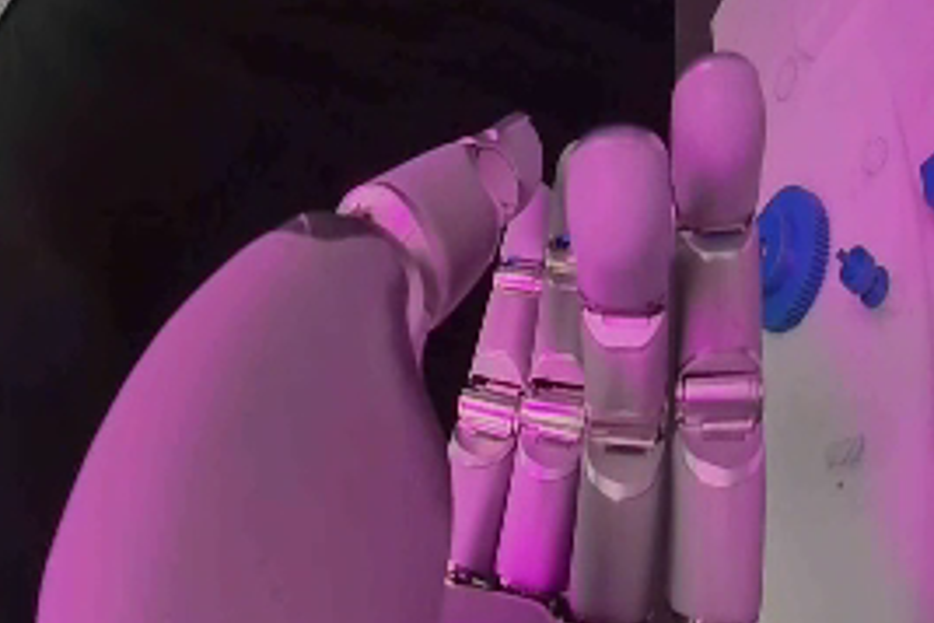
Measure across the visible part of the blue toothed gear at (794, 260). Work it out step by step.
True span ~ 5.0 cm
Opposite edges: (794, 187), (794, 323)
Span in pixels = 323 - 187 = 136 px
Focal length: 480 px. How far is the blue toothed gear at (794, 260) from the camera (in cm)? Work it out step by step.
Distance from the camera = focal length * true span / span in pixels = 480 * 5.0 / 136 = 17.6 cm
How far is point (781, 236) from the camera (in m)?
0.172
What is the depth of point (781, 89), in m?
0.204
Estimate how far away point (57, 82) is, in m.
0.846
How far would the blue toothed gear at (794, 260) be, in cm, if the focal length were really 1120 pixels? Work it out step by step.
Distance from the camera = focal length * true span / span in pixels = 1120 * 5.0 / 136 = 41.2 cm
